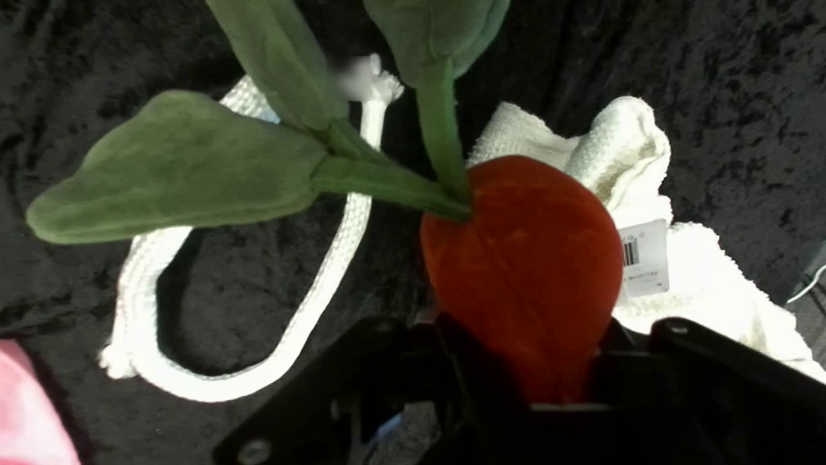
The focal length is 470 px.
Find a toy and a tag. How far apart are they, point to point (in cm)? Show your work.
Toy: at (528, 258), depth ≈ 12.1 cm
Tag: at (644, 256), depth ≈ 26.4 cm
Gap in the image plane ≈ 9.9 cm
Depth gap = 26.4 − 12.1 = 14.3 cm
Distance = √(gap in the image plane² + depth gap²) = √(9.9² + 14.3²) = 17.4 cm
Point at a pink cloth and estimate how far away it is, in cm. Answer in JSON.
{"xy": [28, 410], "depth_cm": 24.8}
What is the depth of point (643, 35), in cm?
26.2
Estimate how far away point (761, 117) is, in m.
0.29
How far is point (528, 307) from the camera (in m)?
0.12
